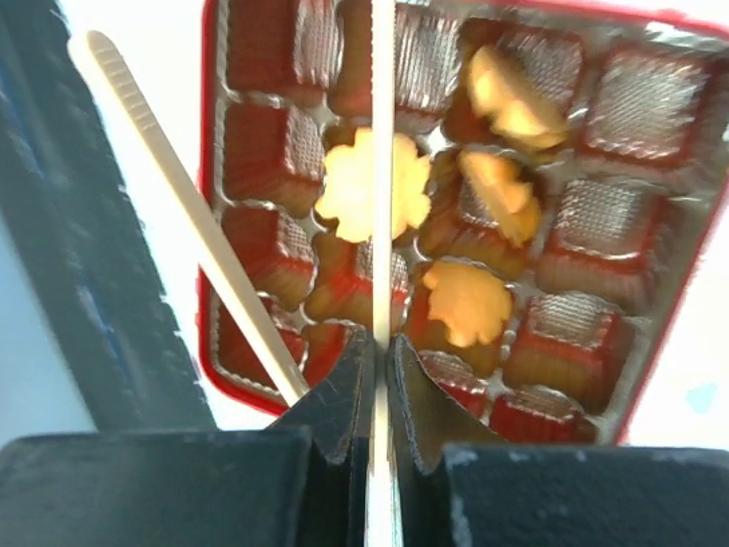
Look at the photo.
**Question:** Estimate depth: the spot at x=96, y=230. Roughly is fine.
**Answer:** The z-distance from the camera to the spot at x=96, y=230 is 323 mm.

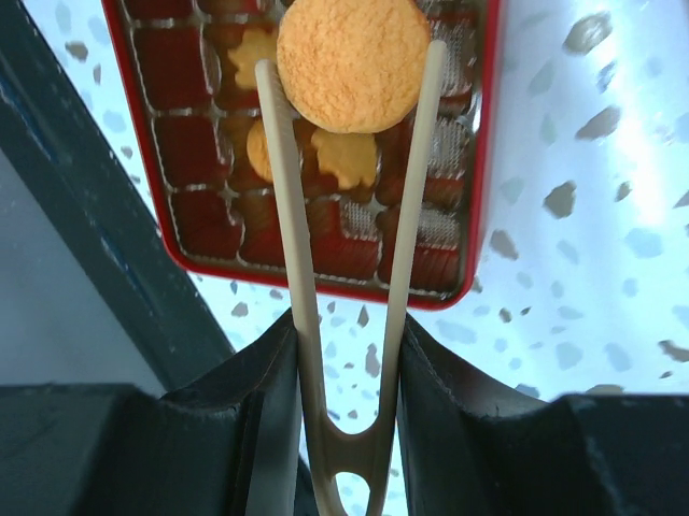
**Question:** Estimate depth: the spot at x=282, y=440. Roughly is fine.
**Answer:** The z-distance from the camera to the spot at x=282, y=440 is 98 mm.

